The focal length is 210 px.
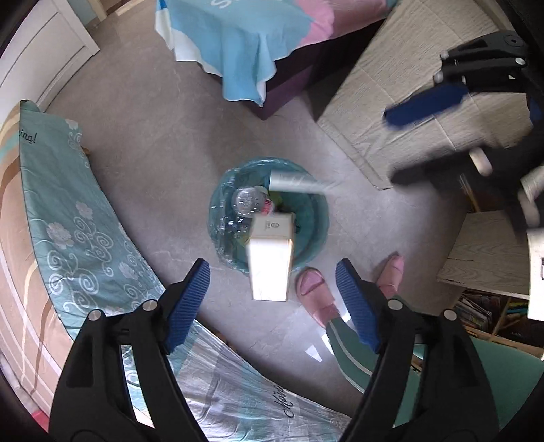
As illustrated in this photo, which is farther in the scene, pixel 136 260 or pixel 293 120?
pixel 293 120

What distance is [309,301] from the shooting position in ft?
2.133

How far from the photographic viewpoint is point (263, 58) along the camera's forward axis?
1.005 ft

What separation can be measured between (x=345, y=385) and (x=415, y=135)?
1.031 metres

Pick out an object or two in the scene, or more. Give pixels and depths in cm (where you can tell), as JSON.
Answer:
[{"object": "pale wooden desk", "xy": [408, 95]}, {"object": "white marker", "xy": [293, 181], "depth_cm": 47.8}, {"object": "white rose-print box", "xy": [271, 261]}, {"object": "blue-pink cloth", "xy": [251, 40], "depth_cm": 28.3}, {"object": "blue liner", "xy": [316, 217], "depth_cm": 46.6}, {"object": "plastic bottle", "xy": [246, 201], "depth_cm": 42.7}]

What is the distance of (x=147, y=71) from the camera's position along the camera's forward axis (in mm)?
665

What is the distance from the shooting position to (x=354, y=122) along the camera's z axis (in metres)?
0.543

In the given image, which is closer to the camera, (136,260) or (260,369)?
(136,260)

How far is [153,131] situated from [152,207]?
294 mm

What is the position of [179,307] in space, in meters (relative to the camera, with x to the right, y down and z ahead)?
(-0.039, 0.040, 0.077)

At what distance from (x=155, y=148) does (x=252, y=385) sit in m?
0.836

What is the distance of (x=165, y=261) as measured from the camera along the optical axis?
63.4 cm

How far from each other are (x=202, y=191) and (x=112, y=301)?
0.452 metres

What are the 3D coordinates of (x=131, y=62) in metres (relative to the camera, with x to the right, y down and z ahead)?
(-0.704, -0.758, 0.659)

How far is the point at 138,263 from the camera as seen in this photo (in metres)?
0.487

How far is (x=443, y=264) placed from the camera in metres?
0.746

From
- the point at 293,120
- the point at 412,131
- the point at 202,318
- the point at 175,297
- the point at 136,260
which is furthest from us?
the point at 293,120

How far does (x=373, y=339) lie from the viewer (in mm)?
62
